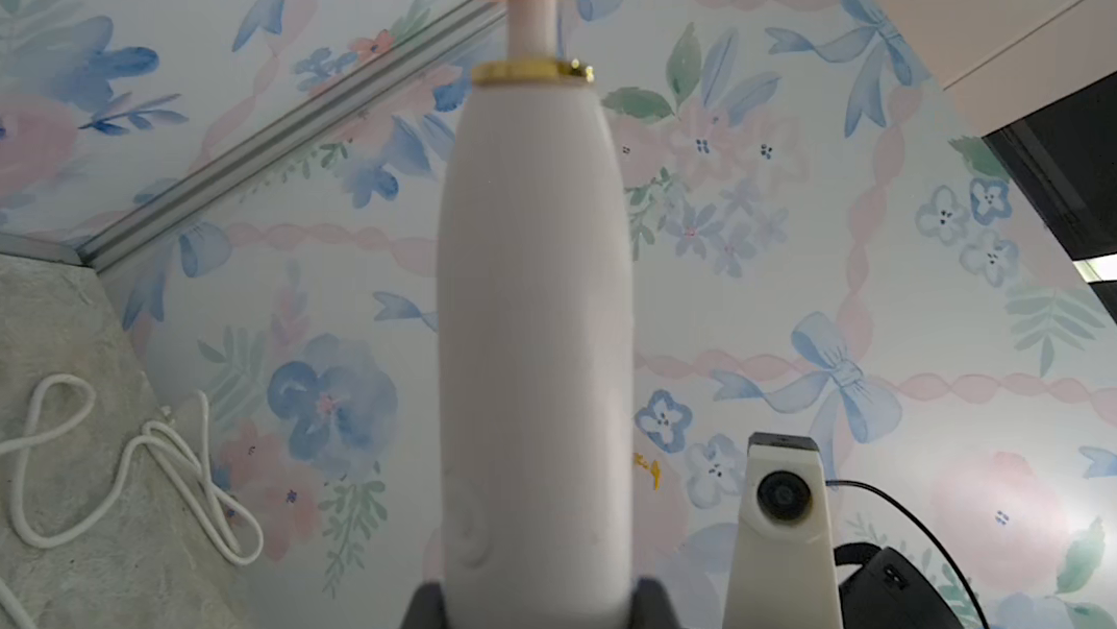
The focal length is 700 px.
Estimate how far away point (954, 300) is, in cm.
76.7
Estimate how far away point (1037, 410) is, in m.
0.75
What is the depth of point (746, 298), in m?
0.78
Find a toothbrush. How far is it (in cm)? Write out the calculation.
Location: (530, 231)
Opposite edges: (442, 202), (622, 201)
Size in pixels = sqrt((622 - 442)^2 + (202 - 201)^2) = 180 px
Physical size ≈ 2.0 cm
Distance from the camera = focal length * physical size / size in pixels = 700 * 2.0 / 180 = 7.8 cm
